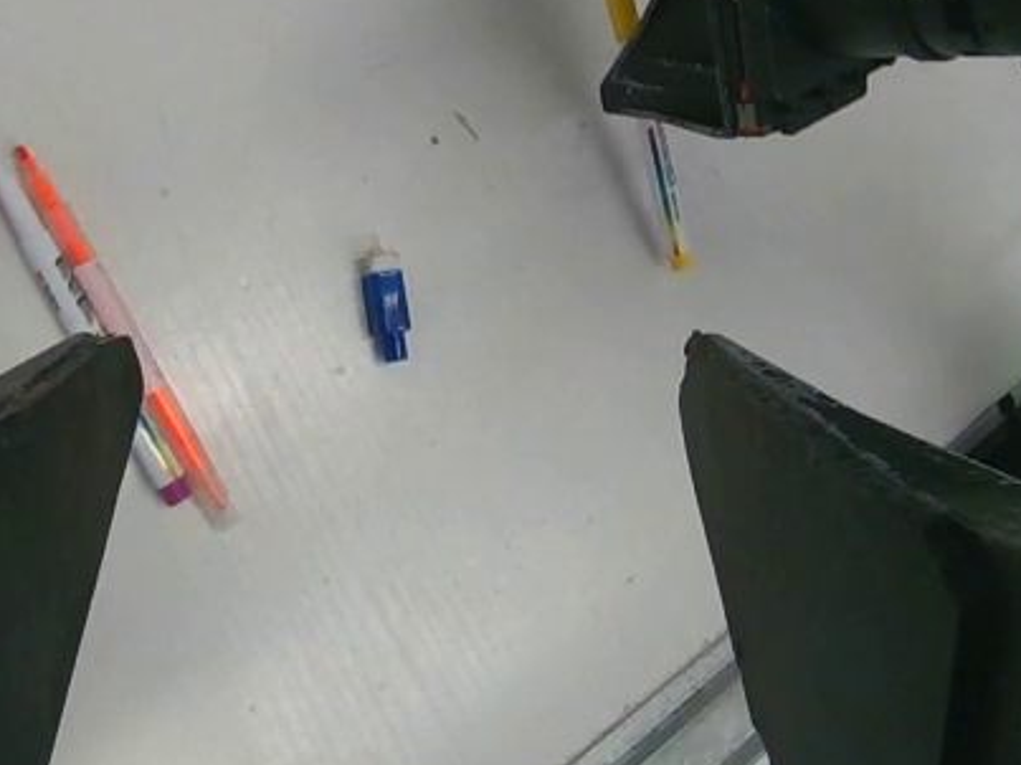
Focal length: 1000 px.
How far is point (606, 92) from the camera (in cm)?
40.6
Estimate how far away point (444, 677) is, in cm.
35.3
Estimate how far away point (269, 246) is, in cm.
36.2
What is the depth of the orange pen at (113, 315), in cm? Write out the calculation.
True span ≈ 13.9 cm
Edges: (20, 147), (221, 510)
Span in pixels = sqrt((221 - 20)^2 + (510 - 147)^2) = 415 px
Distance = focal length * true span / span in pixels = 1000 * 13.9 / 415 = 33.5 cm
